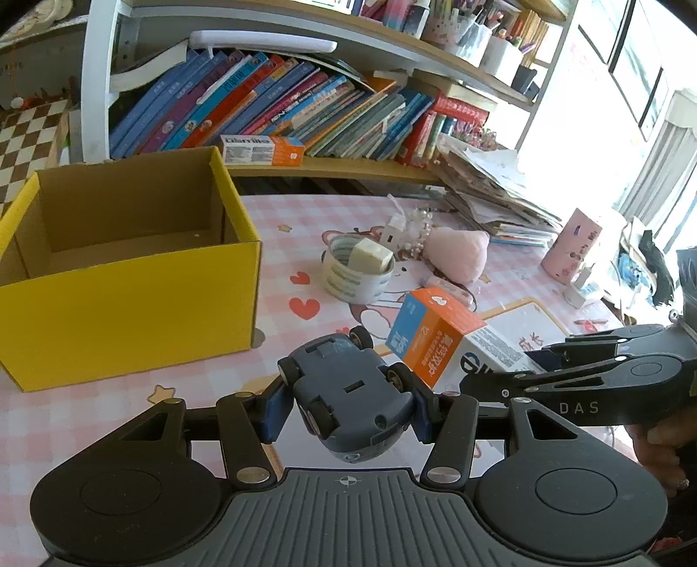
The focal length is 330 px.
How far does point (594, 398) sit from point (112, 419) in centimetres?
31.6

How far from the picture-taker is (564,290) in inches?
22.69

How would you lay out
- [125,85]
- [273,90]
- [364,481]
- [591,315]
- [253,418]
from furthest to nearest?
[591,315] → [273,90] → [125,85] → [253,418] → [364,481]

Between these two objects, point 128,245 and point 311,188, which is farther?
point 311,188

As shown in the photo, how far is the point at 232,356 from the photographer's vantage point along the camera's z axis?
10.97 inches

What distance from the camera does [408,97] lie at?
61.9 centimetres

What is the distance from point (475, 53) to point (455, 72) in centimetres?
14.1

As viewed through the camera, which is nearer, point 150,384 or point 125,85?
point 150,384

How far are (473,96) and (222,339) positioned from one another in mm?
790

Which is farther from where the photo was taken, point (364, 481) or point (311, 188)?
point (311, 188)

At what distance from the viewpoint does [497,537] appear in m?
0.041

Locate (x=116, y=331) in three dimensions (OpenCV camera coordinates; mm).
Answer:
(-171, 22, 192)

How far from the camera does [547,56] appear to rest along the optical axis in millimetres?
549

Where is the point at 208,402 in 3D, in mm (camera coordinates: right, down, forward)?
(-115, 83, 239)

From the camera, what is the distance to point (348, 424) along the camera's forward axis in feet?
0.345

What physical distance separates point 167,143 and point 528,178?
86.7 centimetres

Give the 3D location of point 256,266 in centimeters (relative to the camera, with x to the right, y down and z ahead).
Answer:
(-6.6, -2.4, 22.5)

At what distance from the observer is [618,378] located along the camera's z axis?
11.3cm

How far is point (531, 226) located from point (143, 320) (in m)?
0.728

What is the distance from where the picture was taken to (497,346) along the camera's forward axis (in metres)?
0.208

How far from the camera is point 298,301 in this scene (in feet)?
1.161

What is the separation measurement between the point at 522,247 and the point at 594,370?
0.635m

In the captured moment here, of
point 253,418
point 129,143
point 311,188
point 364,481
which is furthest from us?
point 311,188
